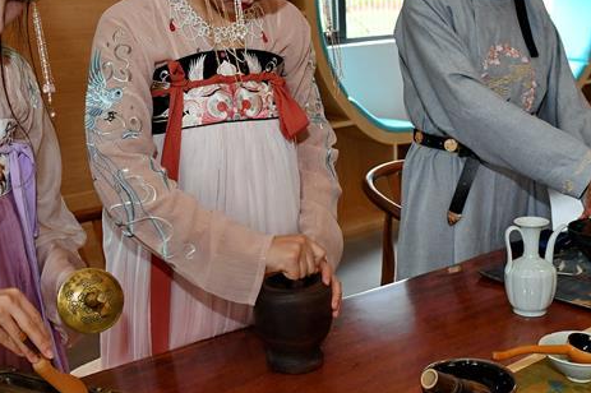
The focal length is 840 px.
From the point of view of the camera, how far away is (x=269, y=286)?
132 centimetres

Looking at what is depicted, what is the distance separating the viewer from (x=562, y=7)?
5.42 m

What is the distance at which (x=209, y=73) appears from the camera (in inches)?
63.4

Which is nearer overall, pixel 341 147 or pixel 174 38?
pixel 174 38

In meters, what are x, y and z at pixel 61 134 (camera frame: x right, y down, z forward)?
(-0.89, -0.24, 3.19)

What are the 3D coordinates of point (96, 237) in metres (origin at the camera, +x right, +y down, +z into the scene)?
(-0.76, 0.16, 3.19)

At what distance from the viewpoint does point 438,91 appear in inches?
78.7

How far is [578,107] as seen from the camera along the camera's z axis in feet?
7.06

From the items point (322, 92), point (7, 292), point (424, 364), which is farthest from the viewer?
point (322, 92)

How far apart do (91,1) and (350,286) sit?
5.67 ft

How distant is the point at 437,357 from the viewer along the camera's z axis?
1.34 metres

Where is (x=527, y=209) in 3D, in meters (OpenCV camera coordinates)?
(0.60, 0.03, 2.16)

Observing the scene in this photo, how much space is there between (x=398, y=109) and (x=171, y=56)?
412 cm

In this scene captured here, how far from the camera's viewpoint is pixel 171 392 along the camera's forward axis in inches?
48.9

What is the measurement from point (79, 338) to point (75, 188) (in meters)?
0.59

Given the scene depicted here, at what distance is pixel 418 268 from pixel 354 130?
2.40 meters

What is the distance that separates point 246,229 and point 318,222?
0.85 ft

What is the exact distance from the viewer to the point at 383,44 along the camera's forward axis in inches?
213

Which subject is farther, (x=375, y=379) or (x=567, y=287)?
(x=567, y=287)

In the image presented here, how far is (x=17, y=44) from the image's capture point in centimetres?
277

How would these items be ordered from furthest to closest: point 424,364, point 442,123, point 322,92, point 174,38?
point 322,92 → point 442,123 → point 174,38 → point 424,364

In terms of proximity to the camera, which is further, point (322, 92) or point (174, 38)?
point (322, 92)

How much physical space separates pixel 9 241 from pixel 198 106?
1.41 feet
